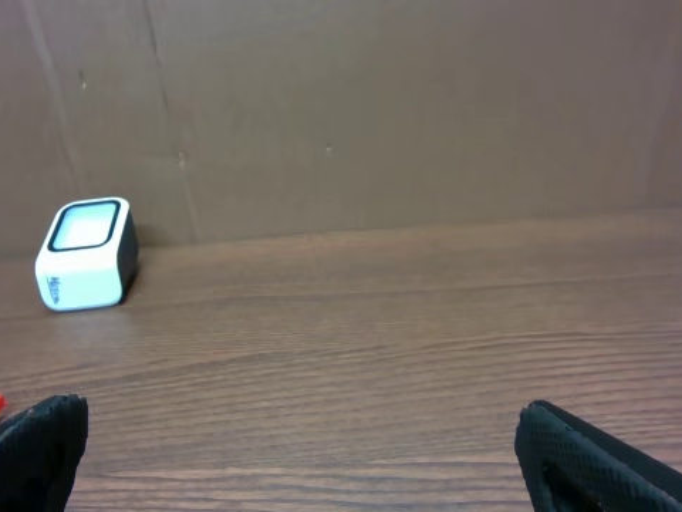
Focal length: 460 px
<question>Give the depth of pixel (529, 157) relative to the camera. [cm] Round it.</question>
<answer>62cm</answer>
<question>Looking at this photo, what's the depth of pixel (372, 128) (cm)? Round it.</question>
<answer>59cm</answer>
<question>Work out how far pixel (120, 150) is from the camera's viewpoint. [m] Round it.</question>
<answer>0.58m</answer>
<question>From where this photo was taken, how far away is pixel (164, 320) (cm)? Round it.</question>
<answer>46cm</answer>
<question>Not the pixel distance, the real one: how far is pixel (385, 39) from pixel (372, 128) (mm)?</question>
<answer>104mm</answer>
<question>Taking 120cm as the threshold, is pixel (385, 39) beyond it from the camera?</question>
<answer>no</answer>
